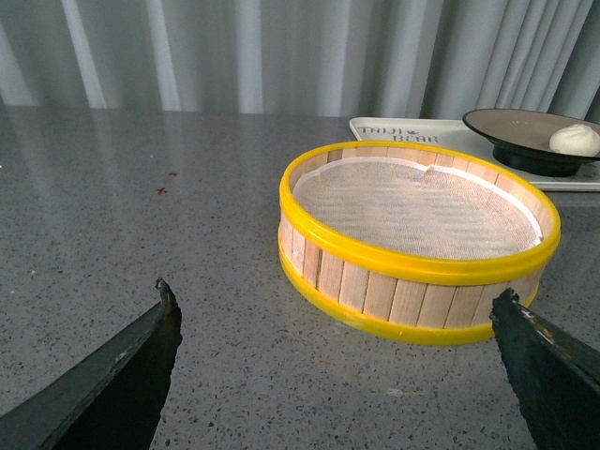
Quick sanity check: the spot at pixel 170,295 more than 50 mm out from the camera?
(a) Yes (b) No
-> (a) Yes
Next, the distance between the spot at pixel 341,417 and the spot at pixel 538,86.
(a) 749 mm (b) 420 mm
-> (a) 749 mm
the depth at the spot at pixel 250,247?
(a) 334 mm (b) 124 mm (c) 549 mm (d) 203 mm
-> (a) 334 mm
